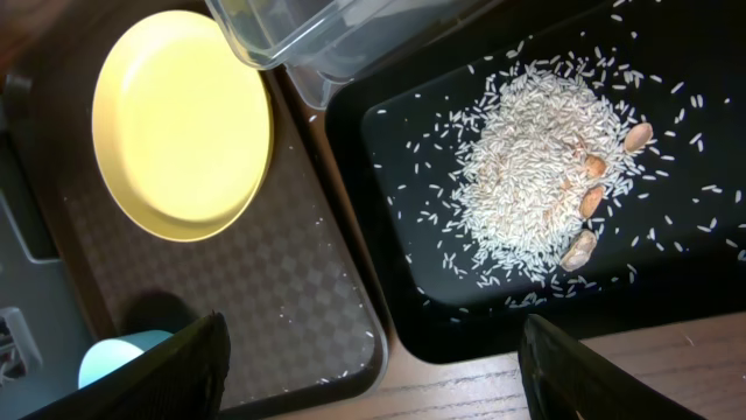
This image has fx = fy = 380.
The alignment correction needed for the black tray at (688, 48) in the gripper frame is 17.6 centimeters right and 6.5 centimeters up.
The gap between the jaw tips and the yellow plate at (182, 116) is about 30.2 centimeters.
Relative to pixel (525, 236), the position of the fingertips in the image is lower.
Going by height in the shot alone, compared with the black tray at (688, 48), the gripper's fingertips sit lower.
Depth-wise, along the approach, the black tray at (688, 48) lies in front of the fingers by 15.6 centimeters.
